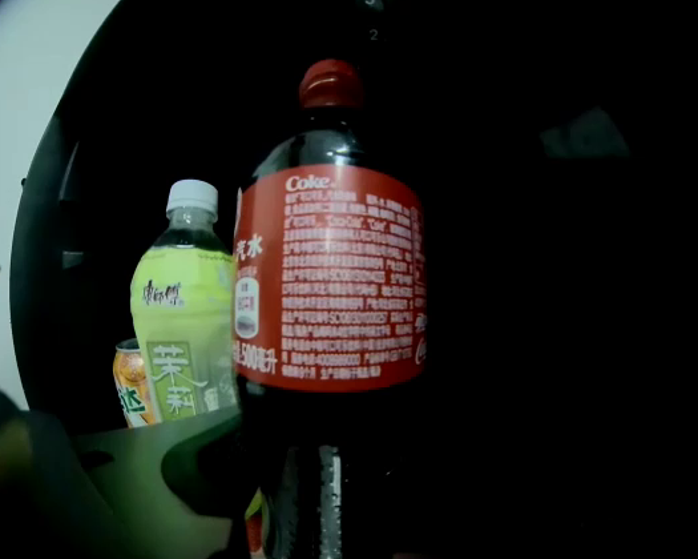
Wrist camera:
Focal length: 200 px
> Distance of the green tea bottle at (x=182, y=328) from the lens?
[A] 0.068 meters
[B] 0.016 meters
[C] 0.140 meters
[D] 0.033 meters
[A] 0.068 meters
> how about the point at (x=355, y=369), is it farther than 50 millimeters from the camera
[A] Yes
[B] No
[A] Yes
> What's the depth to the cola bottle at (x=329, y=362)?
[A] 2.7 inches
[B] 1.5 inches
[A] 2.7 inches
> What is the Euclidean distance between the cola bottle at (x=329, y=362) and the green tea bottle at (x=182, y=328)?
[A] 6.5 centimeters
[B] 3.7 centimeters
[A] 6.5 centimeters
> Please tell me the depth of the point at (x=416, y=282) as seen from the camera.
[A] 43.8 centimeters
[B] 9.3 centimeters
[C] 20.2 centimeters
[B] 9.3 centimeters
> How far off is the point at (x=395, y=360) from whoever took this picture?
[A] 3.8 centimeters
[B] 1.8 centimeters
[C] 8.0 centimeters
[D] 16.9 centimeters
[C] 8.0 centimeters
